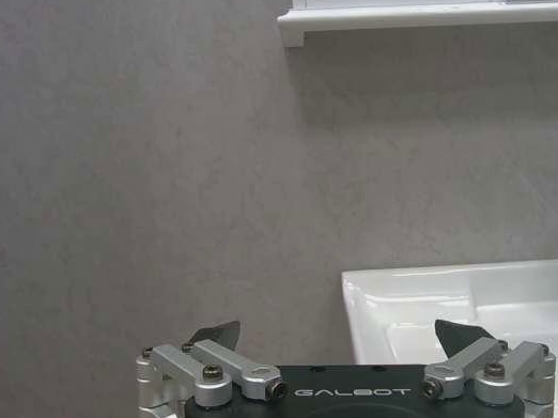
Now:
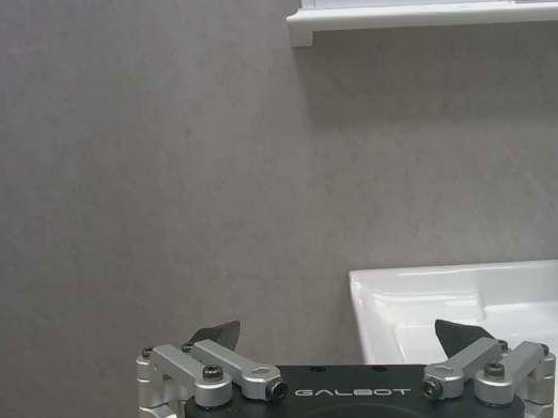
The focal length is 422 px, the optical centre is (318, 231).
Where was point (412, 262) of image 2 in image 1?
[404, 263]
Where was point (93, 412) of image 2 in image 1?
[84, 414]
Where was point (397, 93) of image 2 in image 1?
[389, 94]
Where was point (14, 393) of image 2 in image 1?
[4, 396]
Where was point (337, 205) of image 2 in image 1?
[329, 206]
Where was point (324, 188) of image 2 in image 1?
[316, 189]
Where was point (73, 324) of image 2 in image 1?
[64, 326]
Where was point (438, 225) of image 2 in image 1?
[431, 225]
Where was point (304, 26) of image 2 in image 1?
[295, 26]
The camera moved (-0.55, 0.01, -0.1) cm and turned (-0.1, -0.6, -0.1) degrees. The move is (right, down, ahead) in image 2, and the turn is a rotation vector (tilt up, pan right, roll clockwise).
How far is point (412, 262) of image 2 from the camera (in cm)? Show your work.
Match in image 1: (404, 263)
Lens distortion: small
Without the rotation = (404, 263) rotated by (0.1, 0.6, 0.1) degrees = (409, 262)
Parallax in x = 409 − 412 = -3 px, too small to triangulate
Depth by eye ≈ 72.5 cm
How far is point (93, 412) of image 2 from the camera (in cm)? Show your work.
Match in image 1: (84, 414)
Lens distortion: small
Without the rotation = (84, 414) rotated by (0.1, 0.6, 0.1) degrees = (90, 412)
Parallax in x = 90 − 93 = -3 px, too small to triangulate
Depth by eye ≈ 78.4 cm
